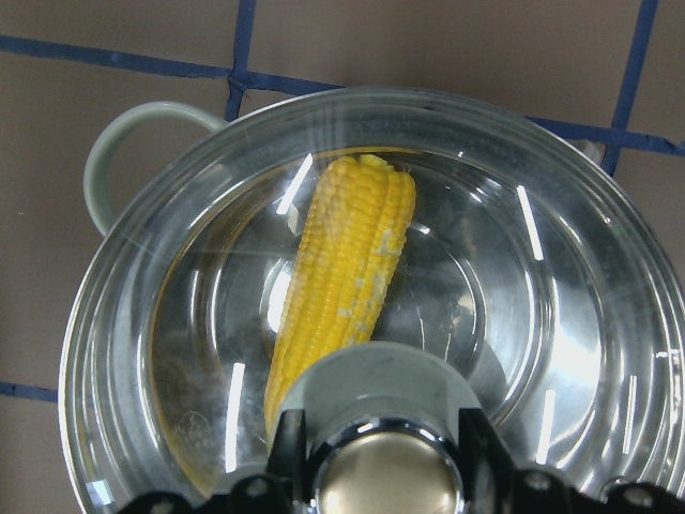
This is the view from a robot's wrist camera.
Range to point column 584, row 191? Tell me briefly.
Looks like 194 millimeters.
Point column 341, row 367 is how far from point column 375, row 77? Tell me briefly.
Just about 207 millimeters.
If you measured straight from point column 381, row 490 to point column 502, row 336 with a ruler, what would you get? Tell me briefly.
Close to 178 millimeters.
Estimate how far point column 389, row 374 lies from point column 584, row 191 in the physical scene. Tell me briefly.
Around 106 millimeters.
